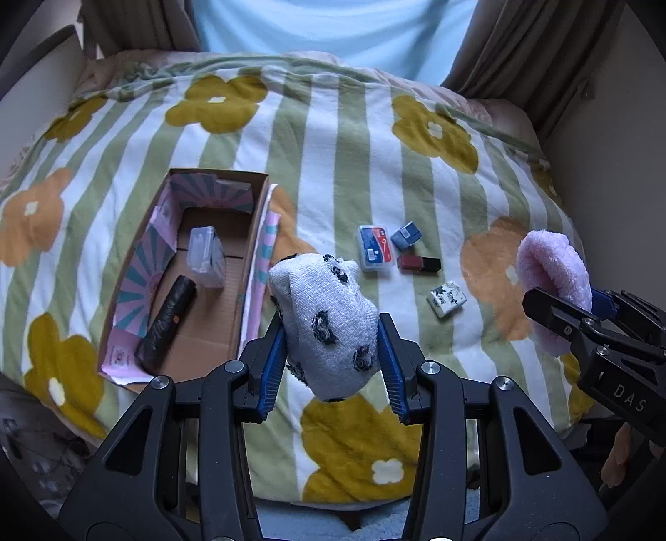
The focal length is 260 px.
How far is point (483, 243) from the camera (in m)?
0.48
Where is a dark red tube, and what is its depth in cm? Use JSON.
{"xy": [418, 263], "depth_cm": 42.9}
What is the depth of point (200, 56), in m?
0.57
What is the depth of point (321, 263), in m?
0.11
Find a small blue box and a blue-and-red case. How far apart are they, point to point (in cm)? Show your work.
Small blue box: pixel (406, 234), depth ~ 42.7 cm
Blue-and-red case: pixel (374, 247), depth ~ 41.1 cm
Offset across the image ~ 6.2 cm
Depth offset = 42.7 - 41.1 = 1.6 cm
Straight-line distance = sqrt(offset across the image**2 + depth offset**2) = sqrt(6.2**2 + 1.6**2) = 6.4 cm
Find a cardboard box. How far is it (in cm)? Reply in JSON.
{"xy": [249, 258], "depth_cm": 28.2}
